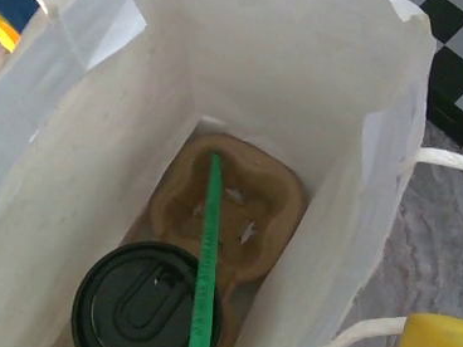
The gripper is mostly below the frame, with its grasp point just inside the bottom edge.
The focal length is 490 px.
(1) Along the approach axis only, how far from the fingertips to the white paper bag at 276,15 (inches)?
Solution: About 6.7 in.
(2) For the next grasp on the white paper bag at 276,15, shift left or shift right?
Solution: Right.
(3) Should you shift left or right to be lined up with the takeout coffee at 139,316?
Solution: Left.
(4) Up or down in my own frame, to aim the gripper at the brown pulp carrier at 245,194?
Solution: Down.
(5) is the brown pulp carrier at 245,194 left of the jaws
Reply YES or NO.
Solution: NO.
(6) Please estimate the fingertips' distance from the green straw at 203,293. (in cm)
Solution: About 18.9 cm.
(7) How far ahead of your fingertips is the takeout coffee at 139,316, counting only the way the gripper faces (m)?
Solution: About 0.142 m.
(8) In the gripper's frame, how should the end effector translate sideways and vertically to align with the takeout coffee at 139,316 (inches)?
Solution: 0.9 in to the left, 5.1 in down.
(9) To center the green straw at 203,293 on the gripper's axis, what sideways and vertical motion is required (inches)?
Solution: 0.6 in to the right, 4.6 in down.
